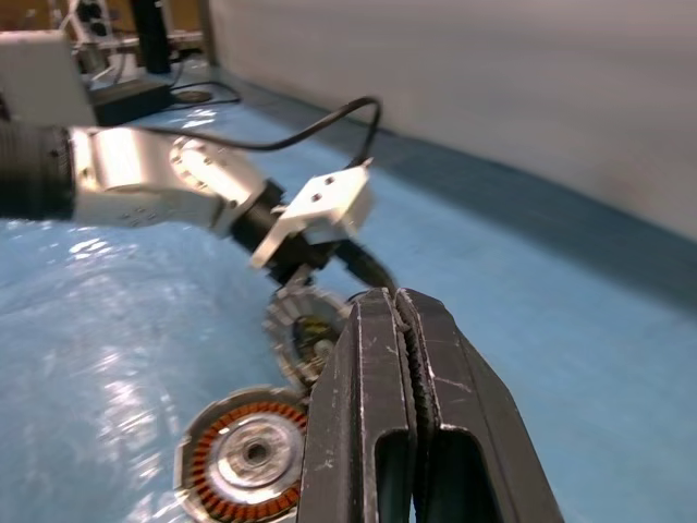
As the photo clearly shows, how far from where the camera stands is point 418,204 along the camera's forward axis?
62.2cm

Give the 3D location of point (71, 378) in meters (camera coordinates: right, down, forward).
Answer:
(-0.214, 0.091, 0.340)

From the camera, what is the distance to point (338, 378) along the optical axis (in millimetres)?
71

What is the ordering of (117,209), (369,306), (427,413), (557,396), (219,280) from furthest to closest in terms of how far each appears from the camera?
(219,280) > (557,396) > (117,209) > (369,306) > (427,413)

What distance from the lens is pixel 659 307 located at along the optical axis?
438mm

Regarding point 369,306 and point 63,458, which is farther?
point 63,458

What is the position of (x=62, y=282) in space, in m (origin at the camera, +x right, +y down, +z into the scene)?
(-0.289, 0.020, 0.444)

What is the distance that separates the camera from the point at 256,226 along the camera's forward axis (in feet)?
0.97

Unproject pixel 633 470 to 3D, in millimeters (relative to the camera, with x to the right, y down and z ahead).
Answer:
(200, 141, 291)

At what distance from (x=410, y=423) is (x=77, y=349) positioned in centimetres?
38.8

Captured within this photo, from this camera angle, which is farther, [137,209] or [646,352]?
[646,352]

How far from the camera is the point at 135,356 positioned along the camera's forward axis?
360 mm

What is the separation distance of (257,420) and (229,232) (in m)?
0.13

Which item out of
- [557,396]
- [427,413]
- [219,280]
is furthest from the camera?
[219,280]

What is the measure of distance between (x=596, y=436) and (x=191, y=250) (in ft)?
1.43

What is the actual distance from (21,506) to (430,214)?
1.675ft

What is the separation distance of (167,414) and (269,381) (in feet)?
0.26

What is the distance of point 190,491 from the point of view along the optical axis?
0.803 ft

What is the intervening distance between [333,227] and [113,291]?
0.946 ft

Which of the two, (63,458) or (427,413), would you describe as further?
(63,458)

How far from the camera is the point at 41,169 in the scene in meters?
0.24

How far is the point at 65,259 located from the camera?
47.9 centimetres

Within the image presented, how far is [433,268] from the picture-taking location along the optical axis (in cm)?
48.8
